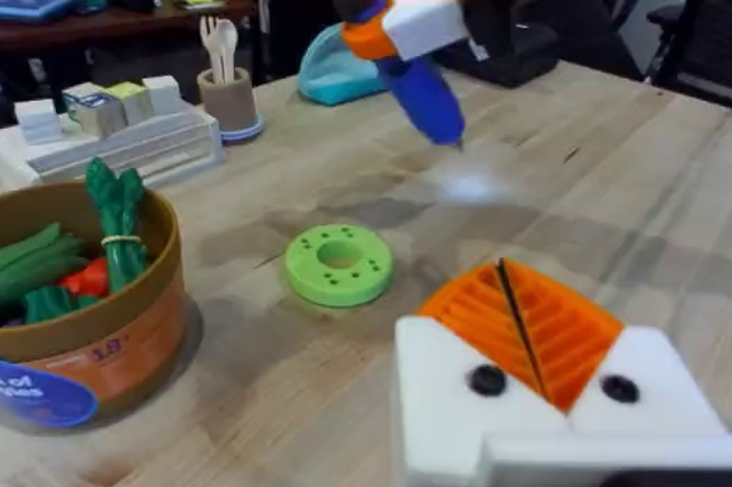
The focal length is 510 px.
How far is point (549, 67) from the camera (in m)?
0.853
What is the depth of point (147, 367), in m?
0.306
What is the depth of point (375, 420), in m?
0.324
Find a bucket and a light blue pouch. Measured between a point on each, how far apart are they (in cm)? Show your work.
Bucket: at (65, 371), depth: about 26.6 cm
Light blue pouch: at (339, 79), depth: about 68.9 cm
Difference across the image: about 32.2 cm
Depth difference = 68.9 - 26.6 = 42.3 cm
Distance = sqrt(difference across the image^2 + depth difference^2) = sqrt(32.2^2 + 42.3^2) = 53.2 cm
